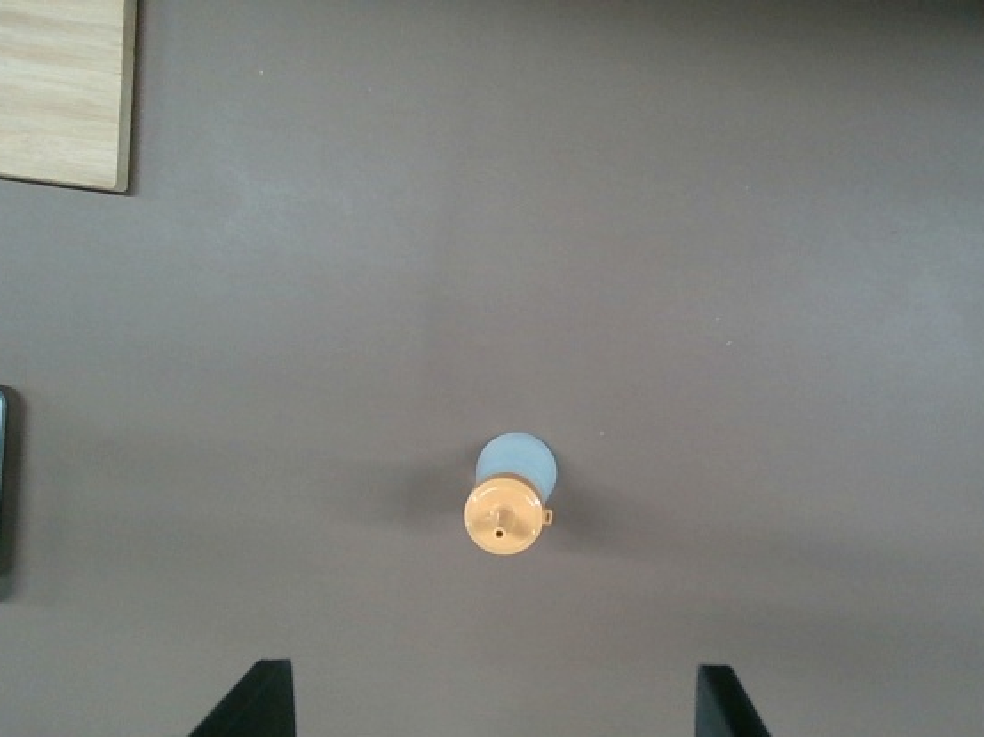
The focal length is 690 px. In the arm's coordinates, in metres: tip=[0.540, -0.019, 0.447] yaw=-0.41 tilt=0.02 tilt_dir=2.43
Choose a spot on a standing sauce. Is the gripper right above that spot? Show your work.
Standing sauce: pixel (508, 503)
Going straight down, the gripper lands at: (540, 443)
Gap right in the image ≈ -0.018 m
Gap up in the image ≈ -0.020 m
Image right, in the arm's axes = (cos(yaw), sin(yaw)) = (cos(-0.41), sin(-0.41)) = (0.917, -0.399)
Image up, in the arm's axes = (-sin(yaw), cos(yaw)) = (0.399, 0.917)
Move = gap right × image right + gap up × image up = -0.018 × (0.917, -0.399) + (-0.020) × (0.399, 0.917) = (-0.024, -0.011) m
New position = tip + move = (0.540, -0.019) + (-0.024, -0.011) = (0.516, -0.030) m
Length of the move = √((-0.024)² + (-0.011)²) = 0.026 m
Lined up (within 0.02 m)? 0.026 ≥ 0.02, so no
